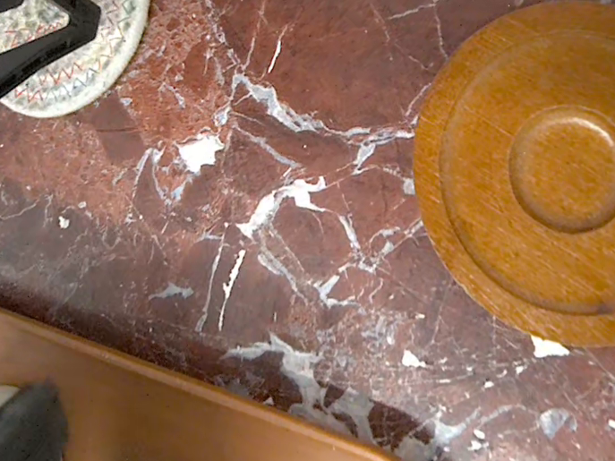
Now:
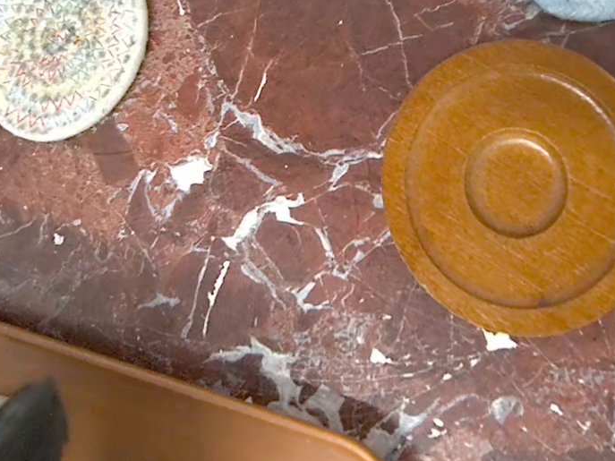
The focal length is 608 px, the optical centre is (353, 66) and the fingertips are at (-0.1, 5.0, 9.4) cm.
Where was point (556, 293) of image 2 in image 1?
out of view
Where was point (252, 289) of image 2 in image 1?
[271, 281]
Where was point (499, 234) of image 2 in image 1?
[549, 229]
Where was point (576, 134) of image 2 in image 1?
out of view
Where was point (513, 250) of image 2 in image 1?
[566, 246]
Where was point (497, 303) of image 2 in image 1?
[547, 307]
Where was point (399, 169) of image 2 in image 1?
[432, 153]
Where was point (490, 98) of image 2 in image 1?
[538, 70]
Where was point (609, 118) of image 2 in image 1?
out of view
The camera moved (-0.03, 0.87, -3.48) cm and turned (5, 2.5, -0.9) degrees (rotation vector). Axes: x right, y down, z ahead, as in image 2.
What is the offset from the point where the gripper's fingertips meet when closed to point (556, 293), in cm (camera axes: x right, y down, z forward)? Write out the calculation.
In image 1: out of view, so can't triangulate
Depth ≈ 23.1 cm
Right of the camera ≈ 7.7 cm
Down from the camera ≈ 8.1 cm
Offset = (right, down, depth) - fingertips = (7.7, 8.1, 23.1) - (-0.1, 5.0, 9.4) = (7.8, 3.1, 13.7) cm
If I closed now, would that point be between the fingertips? no
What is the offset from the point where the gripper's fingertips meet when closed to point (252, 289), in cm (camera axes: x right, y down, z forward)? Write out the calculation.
In image 1: (271, 281)
Lens distortion: small
Corrected for the turn = (271, 281) rotated by (-5, -2.5, 0.9) degrees = (236, 343)
Shift in y = 343 - 289 = 54 px
Pixels from centre = 343 - 66 = 277 px
Depth = (focal length × move down - pixels from centre × move ahead) / shift = (608 × 0.87 - 277 × (-3.48)) / 54 = (528.96 - (-963.96)) / 54 = 1492.92 / 54 = 27.6 cm
Right of the camera ≈ -4.5 cm
Down from the camera ≈ 9.5 cm
Offset = (right, down, depth) - fingertips = (-4.5, 9.5, 27.6) - (-0.1, 5.0, 9.4) = (-4.4, 4.5, 18.2) cm
If I closed now, would that point be between the fingertips? no
